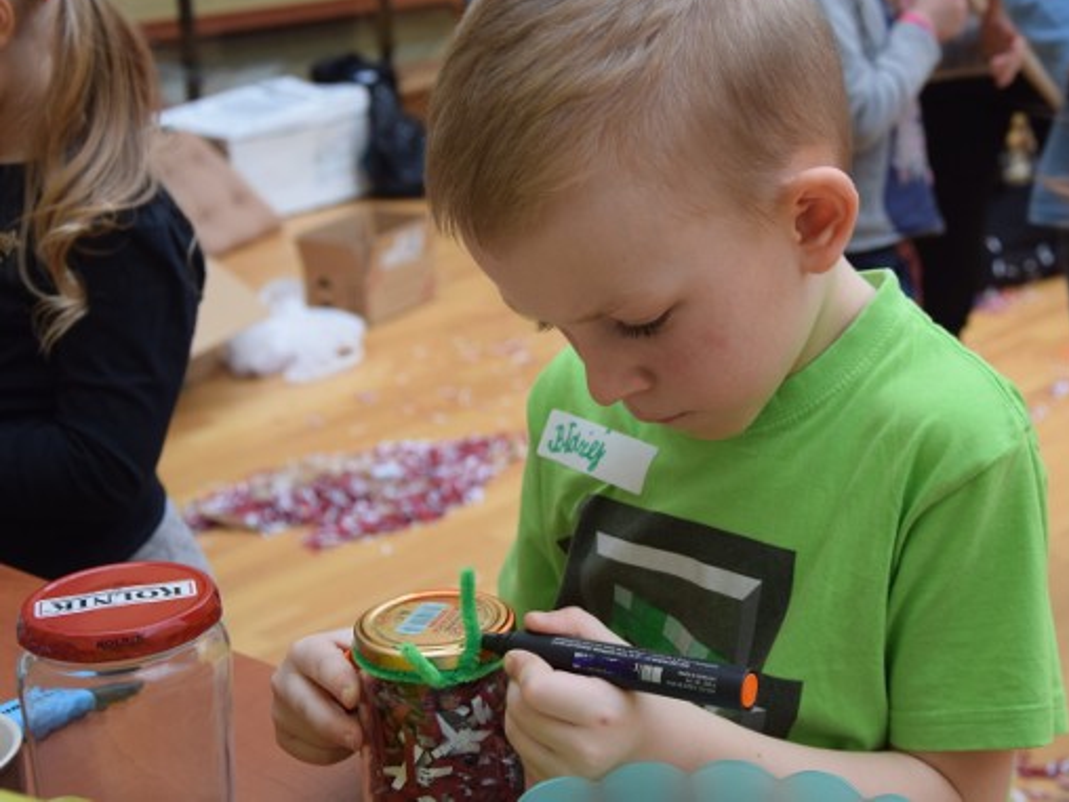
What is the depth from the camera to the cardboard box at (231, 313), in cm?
393.8
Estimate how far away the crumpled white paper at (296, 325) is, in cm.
404.7
